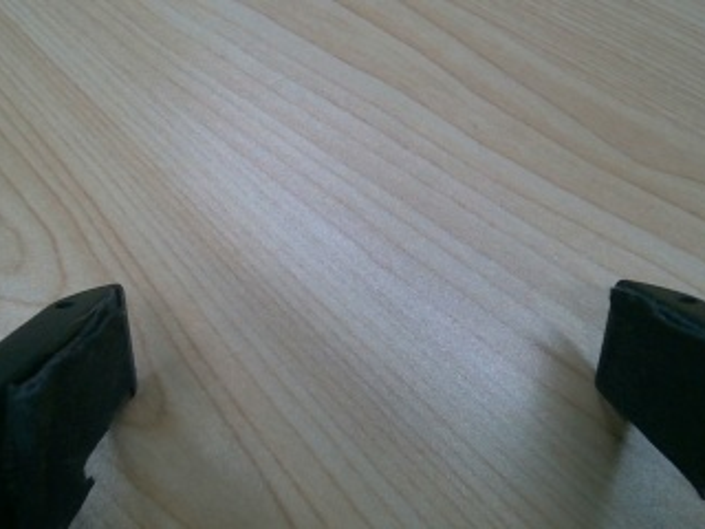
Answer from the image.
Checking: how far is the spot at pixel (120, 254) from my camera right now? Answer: around 105 millimetres
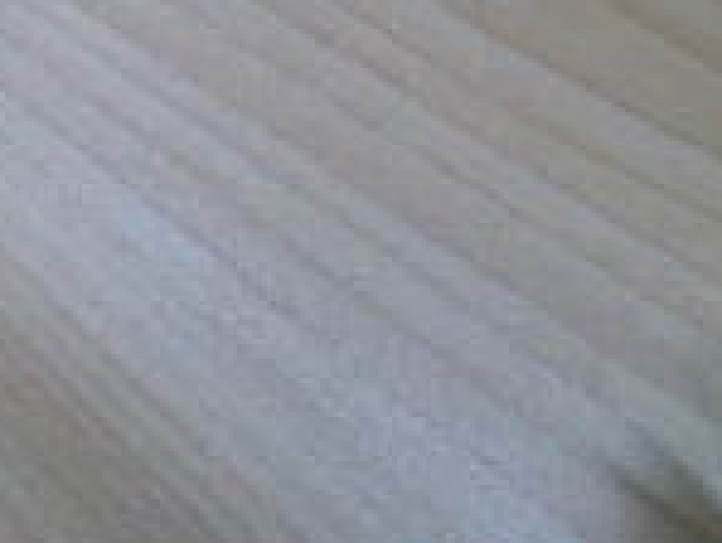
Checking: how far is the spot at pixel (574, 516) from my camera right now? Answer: around 103 millimetres
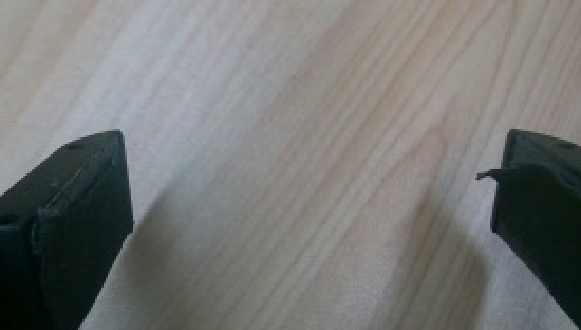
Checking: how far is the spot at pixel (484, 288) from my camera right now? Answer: around 104 millimetres
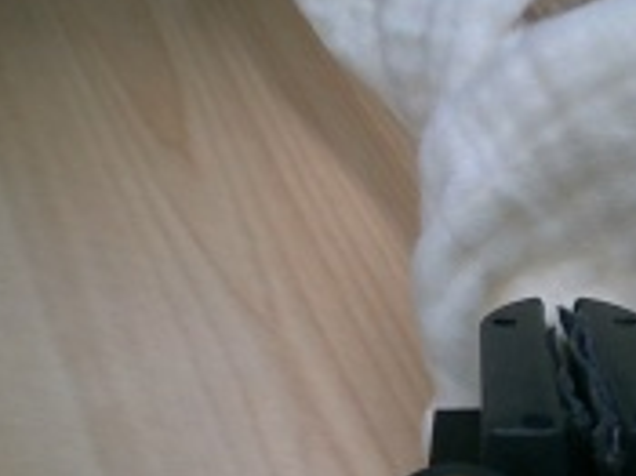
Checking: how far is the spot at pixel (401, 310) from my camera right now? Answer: around 149 millimetres
